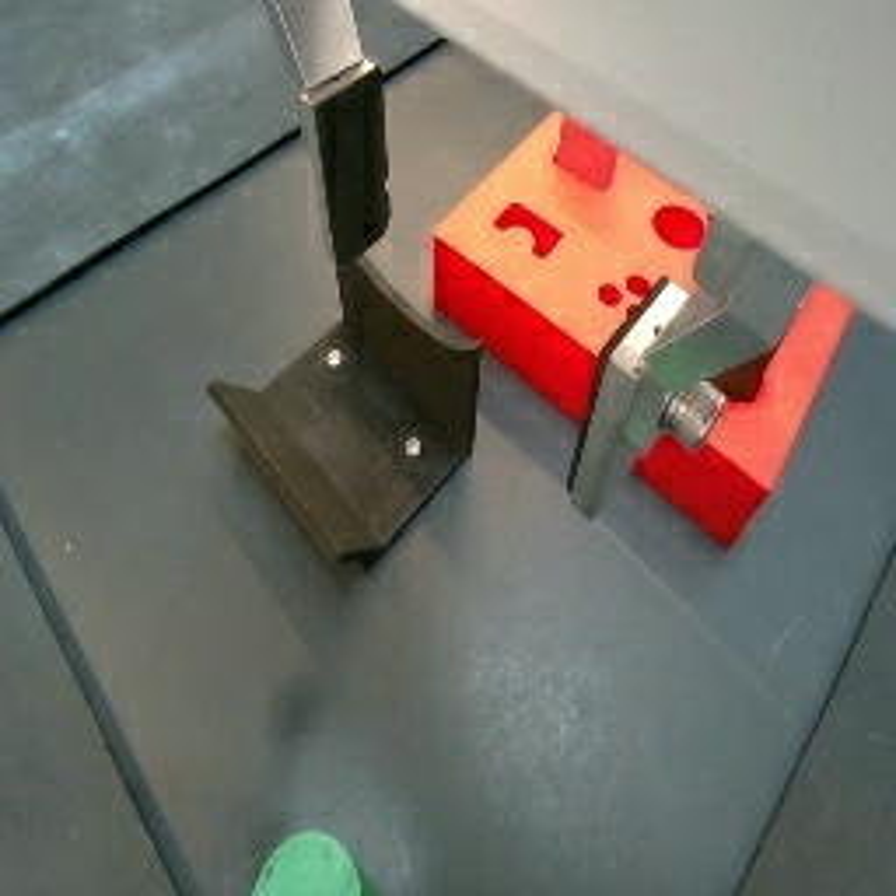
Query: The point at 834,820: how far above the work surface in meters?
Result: 0.023 metres
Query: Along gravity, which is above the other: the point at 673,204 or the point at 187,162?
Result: the point at 673,204
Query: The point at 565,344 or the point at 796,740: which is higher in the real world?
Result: the point at 565,344
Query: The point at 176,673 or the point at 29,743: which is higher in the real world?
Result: the point at 29,743
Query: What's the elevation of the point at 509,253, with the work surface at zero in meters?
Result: 0.050 metres
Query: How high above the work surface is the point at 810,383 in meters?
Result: 0.049 metres
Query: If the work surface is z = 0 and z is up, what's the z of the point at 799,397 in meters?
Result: 0.049 metres
